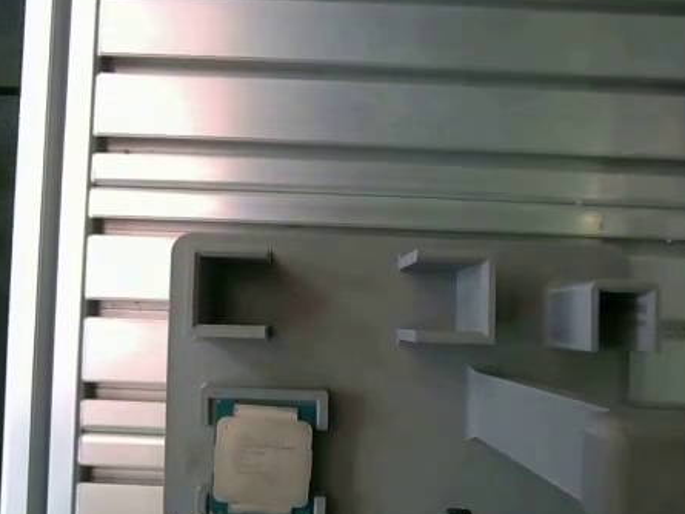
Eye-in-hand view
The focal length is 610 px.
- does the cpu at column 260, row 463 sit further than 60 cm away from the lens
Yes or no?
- No.
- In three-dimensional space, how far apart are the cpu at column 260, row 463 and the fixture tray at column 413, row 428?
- 7.3 cm.
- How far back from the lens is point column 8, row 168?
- 113.3 cm.
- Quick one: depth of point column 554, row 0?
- 31.9 cm.
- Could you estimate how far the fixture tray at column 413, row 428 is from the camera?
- 28.6 cm.
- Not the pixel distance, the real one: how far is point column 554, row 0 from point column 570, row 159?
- 8.0 cm.
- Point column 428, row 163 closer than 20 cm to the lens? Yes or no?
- No.
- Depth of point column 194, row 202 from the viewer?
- 29.4 cm.
